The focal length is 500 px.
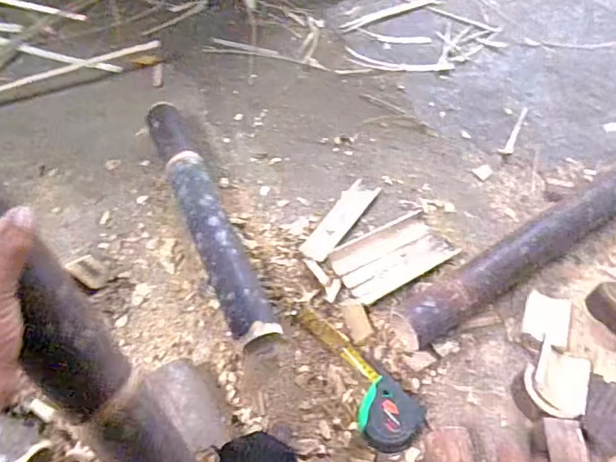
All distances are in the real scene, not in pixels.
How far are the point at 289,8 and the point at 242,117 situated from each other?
14.45 inches

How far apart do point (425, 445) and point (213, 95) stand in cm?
73.8

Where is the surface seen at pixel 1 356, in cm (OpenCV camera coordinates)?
(-19.8, 8.1, 31.5)

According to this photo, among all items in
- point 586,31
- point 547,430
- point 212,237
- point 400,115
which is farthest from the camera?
point 586,31

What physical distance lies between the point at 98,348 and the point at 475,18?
1109 mm

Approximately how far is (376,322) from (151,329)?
331 mm

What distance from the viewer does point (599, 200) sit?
82.9 cm

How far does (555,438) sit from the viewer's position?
600 mm

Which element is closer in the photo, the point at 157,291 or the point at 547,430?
the point at 547,430

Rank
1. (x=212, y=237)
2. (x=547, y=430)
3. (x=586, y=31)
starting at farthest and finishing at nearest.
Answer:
(x=586, y=31), (x=212, y=237), (x=547, y=430)

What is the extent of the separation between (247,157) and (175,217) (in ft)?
0.596

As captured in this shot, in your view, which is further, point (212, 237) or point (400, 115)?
point (400, 115)

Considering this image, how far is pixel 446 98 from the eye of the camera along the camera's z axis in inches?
39.91

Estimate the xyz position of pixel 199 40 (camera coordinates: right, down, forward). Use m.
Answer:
(-0.239, -0.420, 1.088)

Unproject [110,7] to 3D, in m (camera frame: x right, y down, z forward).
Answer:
(-0.457, -0.518, 1.133)

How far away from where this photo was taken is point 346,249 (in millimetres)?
800

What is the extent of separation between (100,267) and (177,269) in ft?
0.382

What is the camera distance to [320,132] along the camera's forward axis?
95.7cm

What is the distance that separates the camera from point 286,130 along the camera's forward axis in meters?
0.960

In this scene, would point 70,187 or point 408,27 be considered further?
point 408,27

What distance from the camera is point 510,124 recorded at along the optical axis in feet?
3.203

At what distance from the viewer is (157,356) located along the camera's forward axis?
69.6cm

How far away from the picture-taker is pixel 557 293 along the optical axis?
0.784m
